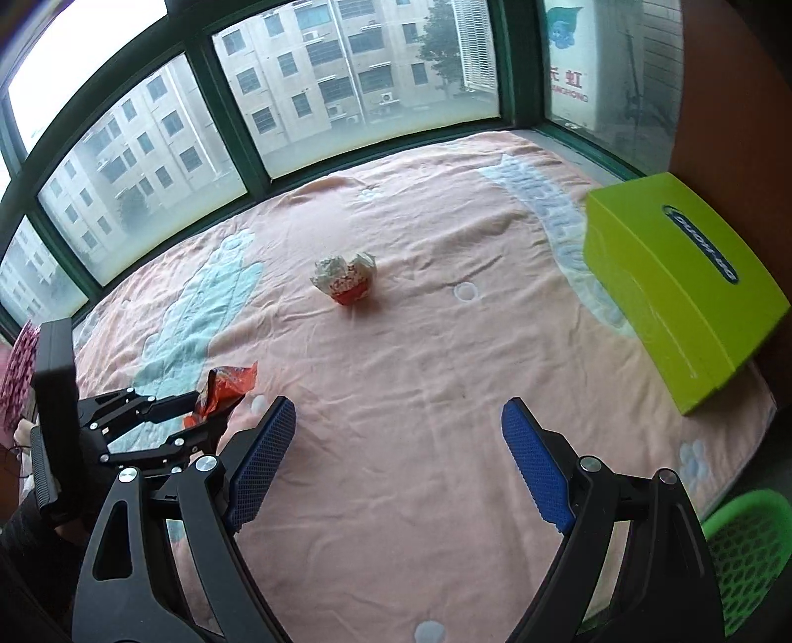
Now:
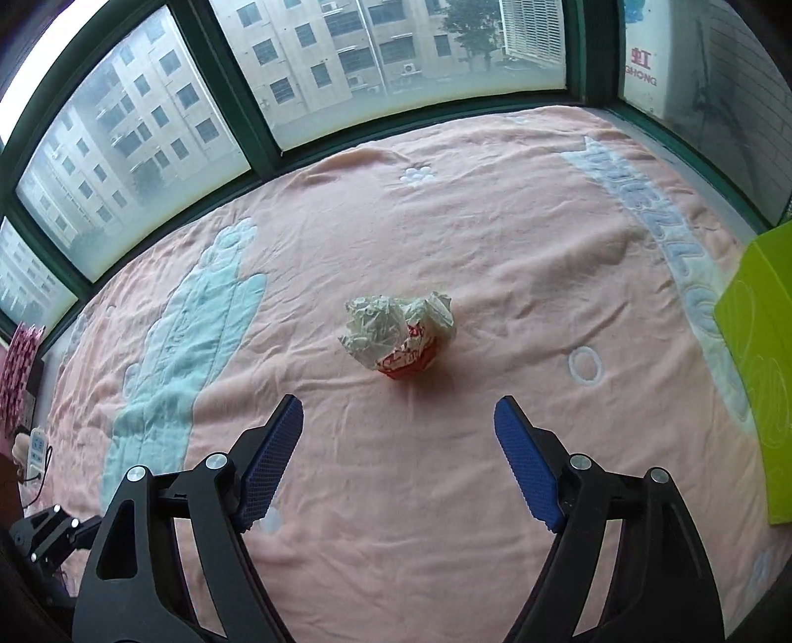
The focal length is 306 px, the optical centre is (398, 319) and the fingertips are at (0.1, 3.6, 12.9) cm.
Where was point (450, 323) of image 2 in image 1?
[372, 265]
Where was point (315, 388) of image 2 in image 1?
[295, 318]
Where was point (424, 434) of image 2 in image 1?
[360, 334]
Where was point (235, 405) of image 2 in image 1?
[240, 338]
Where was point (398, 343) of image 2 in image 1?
[342, 275]
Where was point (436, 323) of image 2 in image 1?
[364, 266]
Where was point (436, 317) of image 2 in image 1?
[364, 263]
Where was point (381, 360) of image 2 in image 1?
[332, 284]
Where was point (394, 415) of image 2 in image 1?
[342, 326]
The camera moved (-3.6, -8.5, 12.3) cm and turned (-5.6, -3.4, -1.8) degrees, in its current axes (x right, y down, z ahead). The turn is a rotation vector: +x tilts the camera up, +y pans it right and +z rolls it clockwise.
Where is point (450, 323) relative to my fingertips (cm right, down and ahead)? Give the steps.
Match in image 1: (372, 265)
Lens distortion: small
With the camera's turn undone = (372, 265) rotated by (5.6, 3.4, 1.8) degrees = (392, 233)
Parallax in y = 233 - 323 = -90 px
Pixels from centre = 233 - 319 = -86 px
Depth = (focal length * move down - pixels from centre * move ahead) / parallax = (306 * (-8.5) - (-86) * 12.3) / (-90) = (-2601 - (-1057.8)) / (-90) = -1543.2 / (-90) = 17.1 cm
Right of the camera = (x - centre x) * depth / focal length = (450 - 398) * 17.1 / 306 = 2.9 cm
Down from the camera = (y - centre y) * depth / focal length = (323 - 319) * 17.1 / 306 = 0.2 cm
From the fingertips = (right, down, depth) - fingertips = (2.9, 0.2, 17.1) - (0.1, 3.6, 12.9) = (2.8, -3.4, 4.2) cm
Is that point where the fingertips would close? no
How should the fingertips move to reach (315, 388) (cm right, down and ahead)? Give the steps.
Match in image 1: (295, 318)
Lens distortion: small
With the camera's turn undone = (295, 318) rotated by (5.6, 3.4, 1.8) degrees = (315, 285)
Parallax in y = 285 - 388 = -103 px
Pixels from centre = 285 - 319 = -34 px
Depth = (focal length * move down - pixels from centre * move ahead) / parallax = (306 * (-8.5) - (-34) * 12.3) / (-103) = (-2601 - (-418.2)) / (-103) = -2182.8 / (-103) = 21.2 cm
Right of the camera ~ -6.0 cm
Down from the camera ~ 5.0 cm
From the fingertips = (right, down, depth) - fingertips = (-6.0, 5.0, 21.2) - (0.1, 3.6, 12.9) = (-6.1, 1.4, 8.3) cm
Is that point where the fingertips would close? no
